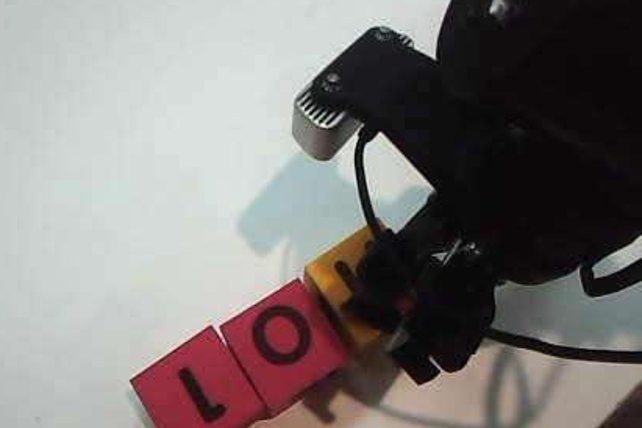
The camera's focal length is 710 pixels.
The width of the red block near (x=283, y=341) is 5 cm.
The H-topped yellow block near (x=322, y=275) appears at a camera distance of 37 cm.
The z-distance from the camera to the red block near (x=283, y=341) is 38 cm.
